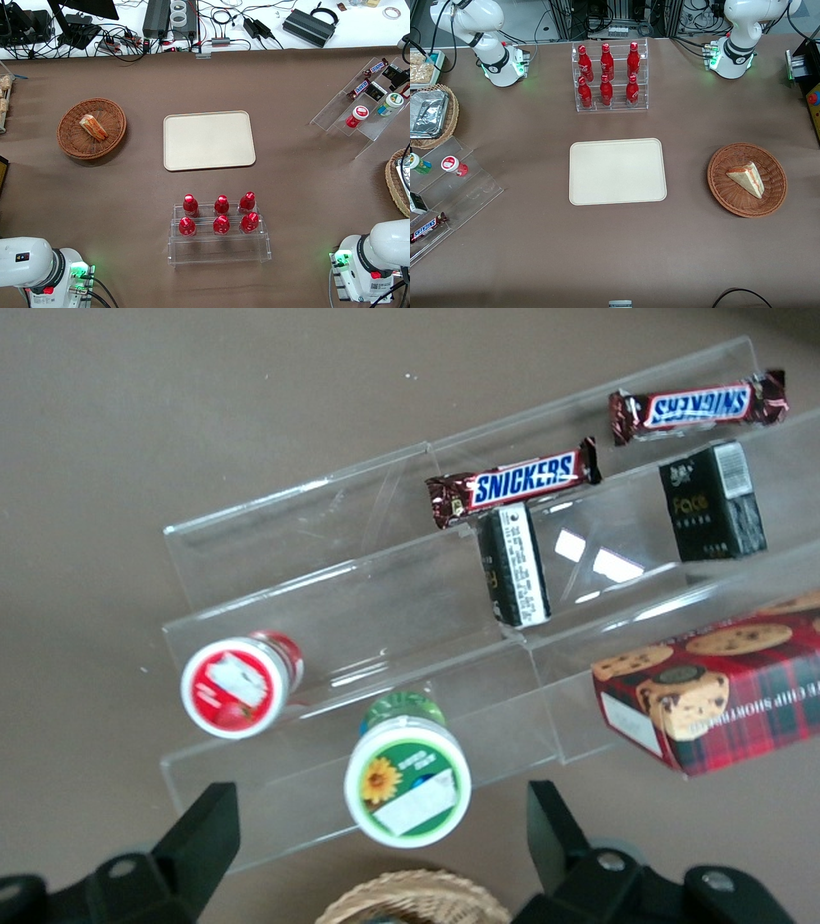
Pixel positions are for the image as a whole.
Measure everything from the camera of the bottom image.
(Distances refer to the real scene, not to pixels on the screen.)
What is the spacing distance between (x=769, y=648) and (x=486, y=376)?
1.061 feet

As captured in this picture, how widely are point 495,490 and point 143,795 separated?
406 millimetres

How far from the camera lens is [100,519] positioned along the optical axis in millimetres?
427

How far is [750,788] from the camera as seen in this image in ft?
1.55

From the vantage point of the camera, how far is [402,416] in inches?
17.18

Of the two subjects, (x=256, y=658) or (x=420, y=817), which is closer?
(x=420, y=817)

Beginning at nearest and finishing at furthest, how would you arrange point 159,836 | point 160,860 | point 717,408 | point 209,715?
point 160,860 → point 209,715 → point 717,408 → point 159,836

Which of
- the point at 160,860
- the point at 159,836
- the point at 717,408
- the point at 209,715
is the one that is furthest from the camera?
the point at 159,836

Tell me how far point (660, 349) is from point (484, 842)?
18.96 inches

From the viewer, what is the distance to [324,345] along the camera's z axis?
429 millimetres

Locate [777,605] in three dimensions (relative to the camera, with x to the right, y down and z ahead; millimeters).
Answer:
(215, -6, 291)

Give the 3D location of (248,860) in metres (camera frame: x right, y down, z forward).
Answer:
(-0.104, 0.151, 0.305)

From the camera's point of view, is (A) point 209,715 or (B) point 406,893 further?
(B) point 406,893

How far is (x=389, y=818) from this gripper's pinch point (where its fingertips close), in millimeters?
67

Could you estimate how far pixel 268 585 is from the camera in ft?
1.44

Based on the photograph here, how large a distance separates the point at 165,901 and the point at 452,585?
37.8 cm

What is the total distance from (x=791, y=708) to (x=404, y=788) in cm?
17.9

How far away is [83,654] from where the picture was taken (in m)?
0.43

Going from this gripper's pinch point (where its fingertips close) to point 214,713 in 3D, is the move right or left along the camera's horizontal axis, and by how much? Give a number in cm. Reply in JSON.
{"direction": "left", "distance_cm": 10.0}

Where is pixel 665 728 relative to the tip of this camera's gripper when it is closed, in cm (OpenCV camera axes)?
(12.4, -0.2, 6.9)

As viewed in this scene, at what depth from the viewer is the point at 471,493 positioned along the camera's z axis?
1.301 feet

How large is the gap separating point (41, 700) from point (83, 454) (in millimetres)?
218

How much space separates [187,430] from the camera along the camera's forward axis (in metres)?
0.43

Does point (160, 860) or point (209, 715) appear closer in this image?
point (160, 860)

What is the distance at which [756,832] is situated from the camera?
1.554 ft

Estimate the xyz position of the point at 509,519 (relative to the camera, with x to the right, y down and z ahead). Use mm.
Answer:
(57, -59, 301)

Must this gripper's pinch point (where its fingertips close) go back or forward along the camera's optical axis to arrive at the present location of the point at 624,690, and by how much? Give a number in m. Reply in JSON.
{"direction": "forward", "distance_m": 0.102}
